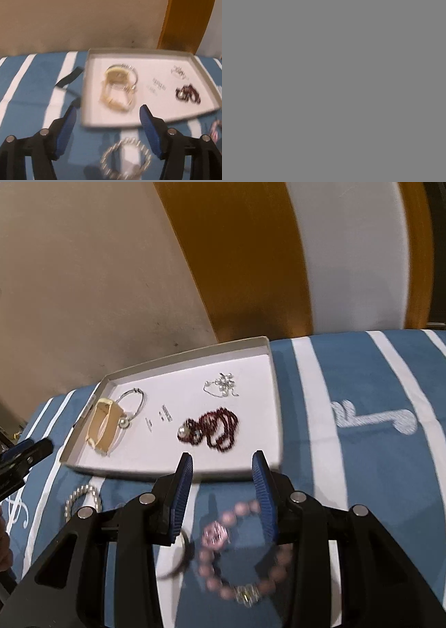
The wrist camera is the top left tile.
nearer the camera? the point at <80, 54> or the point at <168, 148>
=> The point at <168, 148>.
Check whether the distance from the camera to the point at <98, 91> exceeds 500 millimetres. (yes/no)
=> No.
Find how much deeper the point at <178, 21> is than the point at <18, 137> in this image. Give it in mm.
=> 110 millimetres.
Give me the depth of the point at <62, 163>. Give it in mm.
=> 155 millimetres.
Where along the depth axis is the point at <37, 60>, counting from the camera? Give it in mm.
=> 296 millimetres.
